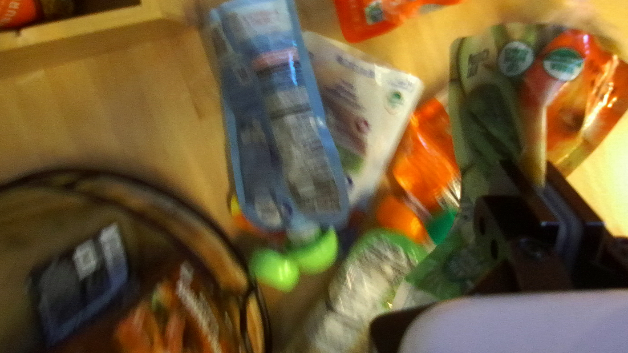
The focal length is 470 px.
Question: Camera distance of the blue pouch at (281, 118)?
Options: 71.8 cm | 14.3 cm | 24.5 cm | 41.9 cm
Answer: 24.5 cm

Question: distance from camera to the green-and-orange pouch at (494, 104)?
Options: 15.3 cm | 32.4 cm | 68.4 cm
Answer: 15.3 cm

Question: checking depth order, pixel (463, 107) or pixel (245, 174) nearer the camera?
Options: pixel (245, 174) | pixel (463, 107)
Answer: pixel (463, 107)

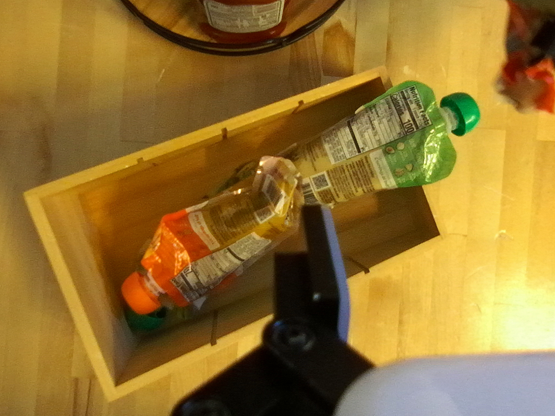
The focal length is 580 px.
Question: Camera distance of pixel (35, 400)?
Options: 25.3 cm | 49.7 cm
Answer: 49.7 cm

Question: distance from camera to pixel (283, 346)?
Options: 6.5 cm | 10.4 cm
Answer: 10.4 cm

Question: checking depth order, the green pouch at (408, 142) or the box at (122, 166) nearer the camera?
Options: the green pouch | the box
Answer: the box

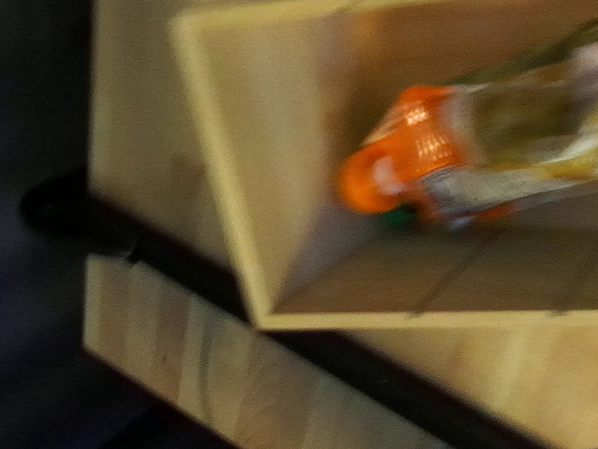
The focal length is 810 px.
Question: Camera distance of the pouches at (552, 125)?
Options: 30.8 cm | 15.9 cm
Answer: 30.8 cm

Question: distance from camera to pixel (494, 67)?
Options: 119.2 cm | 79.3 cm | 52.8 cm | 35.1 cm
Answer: 35.1 cm

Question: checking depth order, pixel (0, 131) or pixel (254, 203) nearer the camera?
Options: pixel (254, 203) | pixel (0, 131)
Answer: pixel (254, 203)

